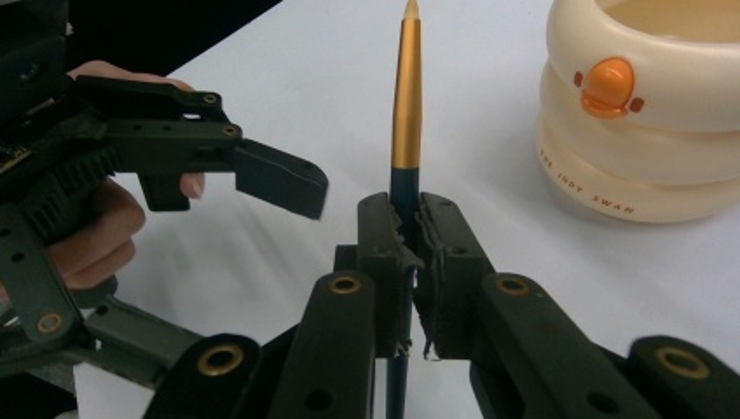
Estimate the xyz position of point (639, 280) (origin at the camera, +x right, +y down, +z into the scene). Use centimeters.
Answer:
(12.7, 3.3, 17.7)

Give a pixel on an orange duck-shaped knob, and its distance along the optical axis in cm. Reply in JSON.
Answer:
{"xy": [608, 86], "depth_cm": 13.0}

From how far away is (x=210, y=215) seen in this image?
275 millimetres

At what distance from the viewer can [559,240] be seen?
0.197m

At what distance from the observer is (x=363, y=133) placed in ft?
0.903

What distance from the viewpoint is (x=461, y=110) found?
0.853 feet

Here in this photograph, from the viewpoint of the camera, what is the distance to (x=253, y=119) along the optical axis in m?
0.317

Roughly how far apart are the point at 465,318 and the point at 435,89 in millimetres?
231

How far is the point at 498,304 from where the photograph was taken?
0.065 m

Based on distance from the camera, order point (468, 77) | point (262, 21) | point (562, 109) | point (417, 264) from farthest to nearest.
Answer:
point (262, 21)
point (468, 77)
point (562, 109)
point (417, 264)

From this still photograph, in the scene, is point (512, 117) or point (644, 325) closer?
point (644, 325)

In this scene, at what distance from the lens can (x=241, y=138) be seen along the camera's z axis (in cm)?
15.1

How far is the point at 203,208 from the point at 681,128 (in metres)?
0.277

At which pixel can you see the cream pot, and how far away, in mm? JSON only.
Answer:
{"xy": [646, 112], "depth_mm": 129}

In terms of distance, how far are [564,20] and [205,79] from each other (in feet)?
1.082

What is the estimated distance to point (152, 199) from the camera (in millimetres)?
166

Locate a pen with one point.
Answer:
(404, 96)

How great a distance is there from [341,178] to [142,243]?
0.156 meters

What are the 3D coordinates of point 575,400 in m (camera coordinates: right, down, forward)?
(0.025, 0.024, 0.046)
